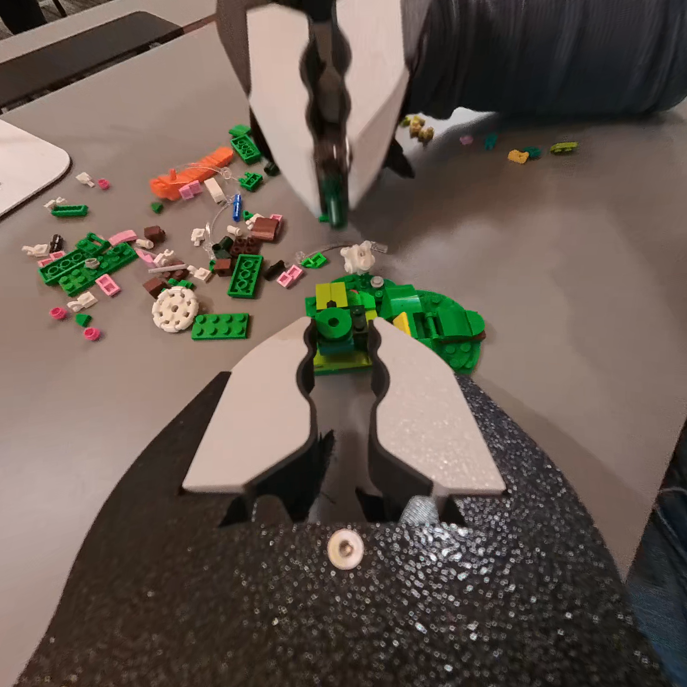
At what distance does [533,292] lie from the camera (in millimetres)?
184

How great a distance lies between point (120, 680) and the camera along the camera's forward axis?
0.04 m

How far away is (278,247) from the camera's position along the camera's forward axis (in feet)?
0.68

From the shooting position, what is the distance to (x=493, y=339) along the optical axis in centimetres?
17.1

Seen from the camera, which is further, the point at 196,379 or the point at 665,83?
the point at 665,83

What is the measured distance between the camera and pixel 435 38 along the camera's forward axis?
187 mm

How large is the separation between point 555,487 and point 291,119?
147 millimetres

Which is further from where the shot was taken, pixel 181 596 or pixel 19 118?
pixel 19 118

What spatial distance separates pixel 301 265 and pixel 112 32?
458 millimetres

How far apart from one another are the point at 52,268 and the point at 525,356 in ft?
0.99

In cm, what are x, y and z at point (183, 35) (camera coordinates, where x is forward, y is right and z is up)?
(35.8, -19.5, 37.5)

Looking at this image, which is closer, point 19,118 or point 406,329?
point 406,329

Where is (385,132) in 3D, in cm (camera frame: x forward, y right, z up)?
(11.6, 1.6, 8.3)

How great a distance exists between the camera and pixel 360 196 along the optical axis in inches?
4.66

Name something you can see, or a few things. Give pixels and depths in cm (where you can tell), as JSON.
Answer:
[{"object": "half-built green model", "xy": [394, 325]}, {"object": "tabletop", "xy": [525, 295], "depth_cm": 18.3}]

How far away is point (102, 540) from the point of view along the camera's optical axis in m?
0.05

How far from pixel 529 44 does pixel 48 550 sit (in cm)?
40.2

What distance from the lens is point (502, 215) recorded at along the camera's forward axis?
213 millimetres
